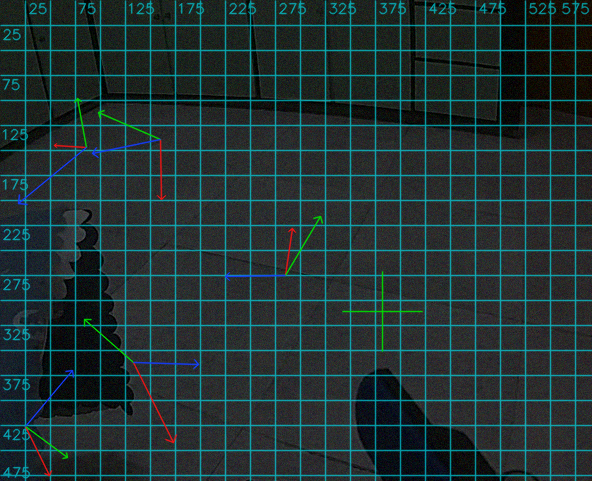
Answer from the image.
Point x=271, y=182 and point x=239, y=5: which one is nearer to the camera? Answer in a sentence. When point x=271, y=182 and point x=239, y=5 are compared by distance to the camera, the closer is point x=271, y=182.
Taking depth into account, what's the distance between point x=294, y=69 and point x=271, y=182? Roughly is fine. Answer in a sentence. The Euclidean distance from point x=294, y=69 to point x=271, y=182 measures 0.7 m.
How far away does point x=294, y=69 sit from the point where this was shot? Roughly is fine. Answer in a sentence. Looking through the camera, point x=294, y=69 is about 2.2 m away.
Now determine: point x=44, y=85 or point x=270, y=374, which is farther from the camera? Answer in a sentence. Comparing point x=44, y=85 with point x=270, y=374, the object at greater depth is point x=44, y=85.
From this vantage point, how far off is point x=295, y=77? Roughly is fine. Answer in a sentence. The camera sees point x=295, y=77 at a depth of 2.2 m.
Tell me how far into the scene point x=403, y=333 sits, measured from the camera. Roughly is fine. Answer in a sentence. As far as I can tell, point x=403, y=333 is 1.1 m from the camera.
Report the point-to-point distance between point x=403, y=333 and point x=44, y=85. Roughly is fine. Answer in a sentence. Between point x=403, y=333 and point x=44, y=85, the distance is 2.0 m.
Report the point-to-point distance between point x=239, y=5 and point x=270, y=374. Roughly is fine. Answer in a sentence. The 3D distance between point x=239, y=5 and point x=270, y=374 comes to 1.7 m.
